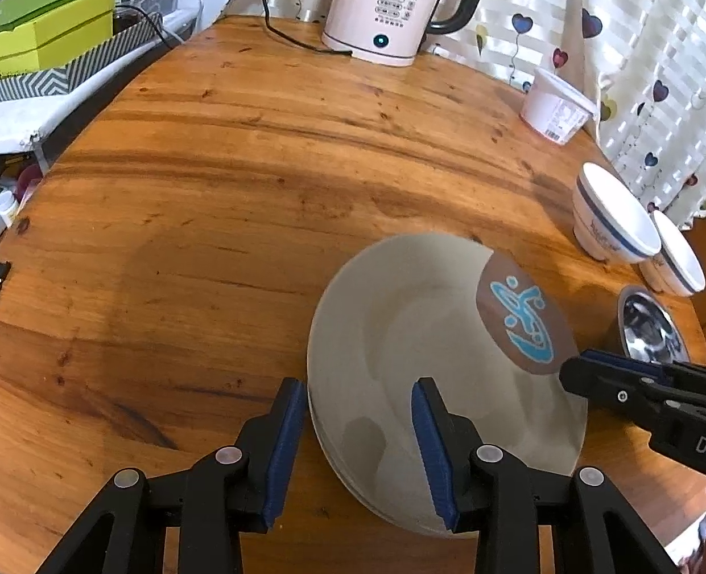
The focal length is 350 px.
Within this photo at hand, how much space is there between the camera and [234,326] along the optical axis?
164 mm

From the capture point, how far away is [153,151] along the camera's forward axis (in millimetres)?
217

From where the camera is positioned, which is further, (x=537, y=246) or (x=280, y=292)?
(x=537, y=246)

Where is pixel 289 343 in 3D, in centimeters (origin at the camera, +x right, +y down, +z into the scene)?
(-3.1, 2.7, 16.7)

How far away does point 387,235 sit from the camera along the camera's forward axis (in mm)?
224

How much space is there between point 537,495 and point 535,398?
0.103 meters

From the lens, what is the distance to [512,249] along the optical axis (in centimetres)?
25.4

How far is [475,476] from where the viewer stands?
0.223ft

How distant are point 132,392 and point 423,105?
0.390m

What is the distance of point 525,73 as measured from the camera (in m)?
0.589

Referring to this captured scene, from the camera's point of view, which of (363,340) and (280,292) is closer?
(363,340)

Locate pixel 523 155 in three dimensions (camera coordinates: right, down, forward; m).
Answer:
(0.206, -0.161, 0.367)

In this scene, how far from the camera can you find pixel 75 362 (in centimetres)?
12.9

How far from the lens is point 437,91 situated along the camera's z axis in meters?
0.405

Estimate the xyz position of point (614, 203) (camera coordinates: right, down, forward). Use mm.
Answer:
(275, -91, 285)

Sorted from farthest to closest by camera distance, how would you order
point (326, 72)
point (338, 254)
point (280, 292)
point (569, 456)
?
point (326, 72), point (338, 254), point (280, 292), point (569, 456)

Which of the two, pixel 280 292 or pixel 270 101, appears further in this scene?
pixel 270 101

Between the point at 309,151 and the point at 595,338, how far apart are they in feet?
0.882

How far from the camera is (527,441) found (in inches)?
5.40

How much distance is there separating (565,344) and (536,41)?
0.695 m

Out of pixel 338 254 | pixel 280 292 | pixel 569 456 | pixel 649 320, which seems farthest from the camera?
pixel 649 320

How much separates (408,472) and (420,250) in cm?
10.7

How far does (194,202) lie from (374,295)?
0.132 metres
